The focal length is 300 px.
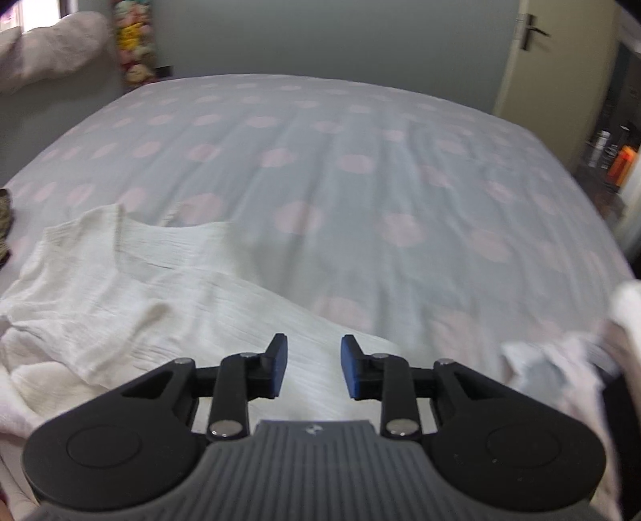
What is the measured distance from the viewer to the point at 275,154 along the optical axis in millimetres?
522

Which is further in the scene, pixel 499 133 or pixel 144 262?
pixel 499 133

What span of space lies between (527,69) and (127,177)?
185.8cm

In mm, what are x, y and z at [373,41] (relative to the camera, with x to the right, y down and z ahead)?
(299, -1249, 1272)

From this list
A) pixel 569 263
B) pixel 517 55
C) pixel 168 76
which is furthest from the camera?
pixel 168 76

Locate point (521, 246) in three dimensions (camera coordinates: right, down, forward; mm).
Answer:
(337, -38, 416)

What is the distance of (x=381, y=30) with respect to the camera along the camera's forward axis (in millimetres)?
1211

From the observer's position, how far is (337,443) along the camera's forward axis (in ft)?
0.169

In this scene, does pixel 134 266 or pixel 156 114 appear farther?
pixel 156 114

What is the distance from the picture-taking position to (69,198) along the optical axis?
1.379 ft

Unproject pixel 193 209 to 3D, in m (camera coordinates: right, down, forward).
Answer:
(-0.187, -0.090, 0.412)

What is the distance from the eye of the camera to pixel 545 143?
136.2 cm

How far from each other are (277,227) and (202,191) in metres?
0.153

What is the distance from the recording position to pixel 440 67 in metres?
1.275

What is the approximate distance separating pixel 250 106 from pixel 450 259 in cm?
64.5

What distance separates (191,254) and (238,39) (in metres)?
1.735

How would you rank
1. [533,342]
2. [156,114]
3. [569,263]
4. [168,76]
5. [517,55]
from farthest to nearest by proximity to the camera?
[168,76] → [517,55] → [156,114] → [569,263] → [533,342]

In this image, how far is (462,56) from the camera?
1.186 m

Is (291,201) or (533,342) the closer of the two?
(533,342)

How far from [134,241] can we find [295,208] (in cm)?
23.9

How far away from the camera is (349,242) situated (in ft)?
1.274

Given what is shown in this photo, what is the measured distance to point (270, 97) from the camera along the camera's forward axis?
0.756m

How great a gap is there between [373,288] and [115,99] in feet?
7.208
